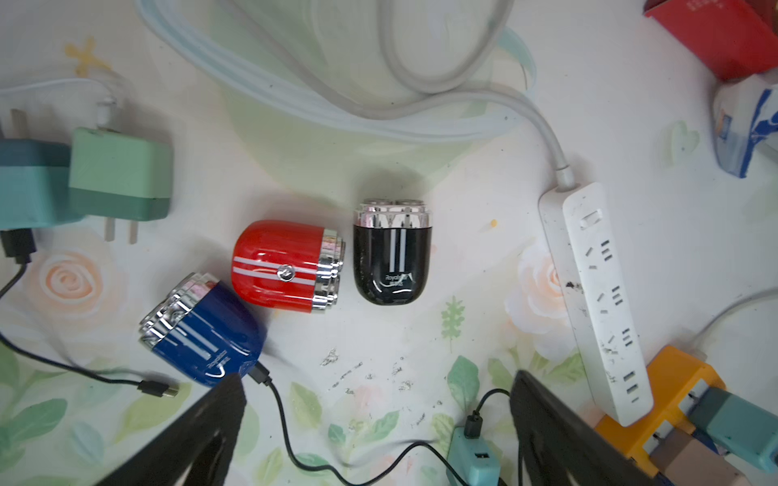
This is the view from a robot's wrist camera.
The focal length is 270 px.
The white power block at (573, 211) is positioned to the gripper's right.
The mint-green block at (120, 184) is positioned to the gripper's left.
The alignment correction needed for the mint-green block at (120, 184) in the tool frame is 5.9 inches to the left and 1.6 inches up.
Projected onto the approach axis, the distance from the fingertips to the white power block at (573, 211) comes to 5.5 inches.
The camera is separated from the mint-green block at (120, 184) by 6.1 inches.
